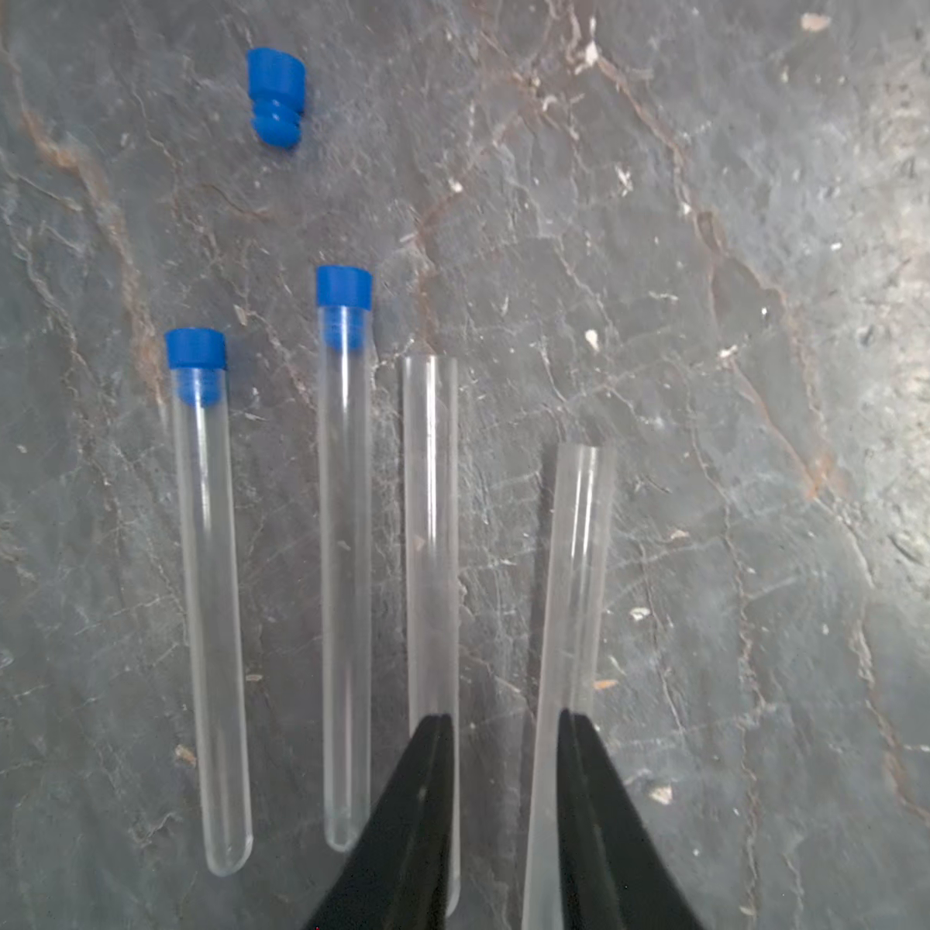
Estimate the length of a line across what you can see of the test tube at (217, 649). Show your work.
Physical size ≈ 16.7 cm
Edges: (194, 328), (233, 872)
Apparent size = sqrt((233 - 194)^2 + (872 - 328)^2) = 545 px
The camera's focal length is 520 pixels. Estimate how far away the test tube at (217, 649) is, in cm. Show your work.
Distance from the camera = focal length * physical size / apparent size = 520 * 16.7 / 545 = 15.9 cm
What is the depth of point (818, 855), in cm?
13.2
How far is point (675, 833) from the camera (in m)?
0.140
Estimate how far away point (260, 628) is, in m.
0.168
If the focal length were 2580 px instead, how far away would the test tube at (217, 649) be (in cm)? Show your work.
Distance from the camera = focal length * physical size / apparent size = 2580 * 16.7 / 545 = 79.1 cm
